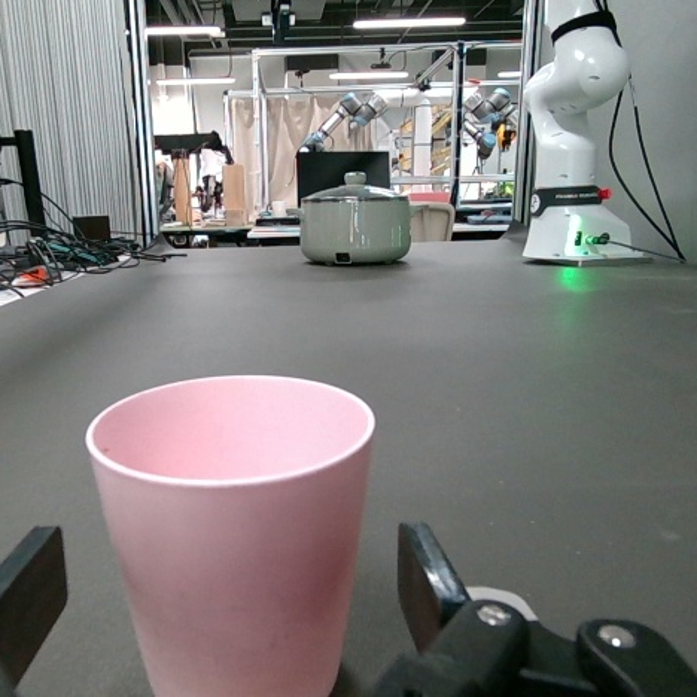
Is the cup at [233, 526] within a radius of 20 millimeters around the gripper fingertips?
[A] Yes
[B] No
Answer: B
